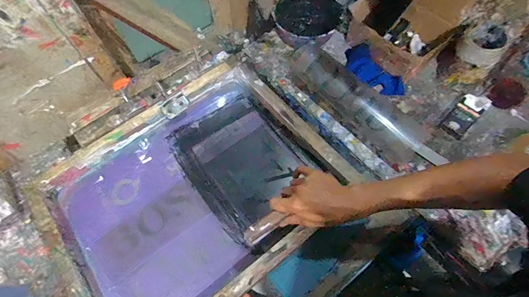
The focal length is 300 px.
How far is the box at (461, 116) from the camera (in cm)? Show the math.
Edge pixels: (481, 96), (447, 133)
Real span: about 11.5 cm
Span in the image = sqrt((481 - 447)^2 + (133 - 96)^2) = 50 px
Depth = focal length * real span / span in the image = 300 * 11.5 / 50 = 69.0 cm
